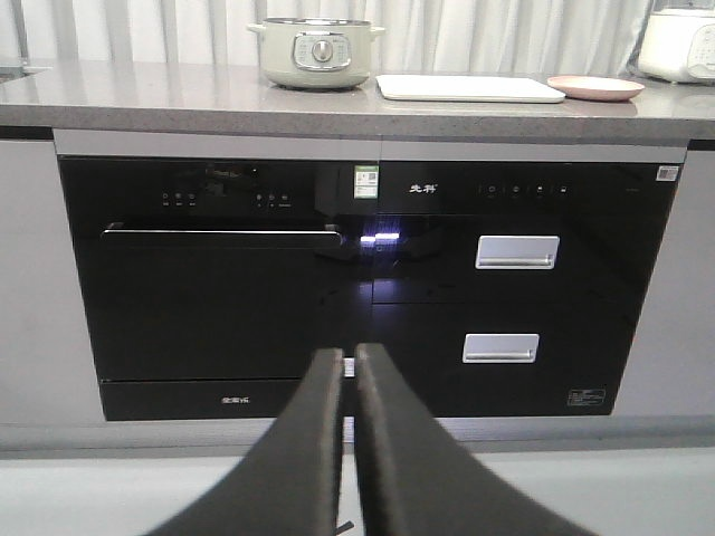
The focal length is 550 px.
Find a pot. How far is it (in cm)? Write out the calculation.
Location: (306, 53)
Edges: (261, 52), (370, 54)
Size in the image = sqrt((370 - 261)**2 + (54 - 52)**2) = 109 px
True size ~ 23.5 cm
Distance = focal length * true size / size in the image = 550 * 23.5 / 109 = 118.6 cm
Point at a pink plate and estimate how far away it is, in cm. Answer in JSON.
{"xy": [589, 88], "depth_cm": 113.7}
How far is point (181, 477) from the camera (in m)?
1.261
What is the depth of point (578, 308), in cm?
120.5
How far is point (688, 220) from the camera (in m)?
1.122
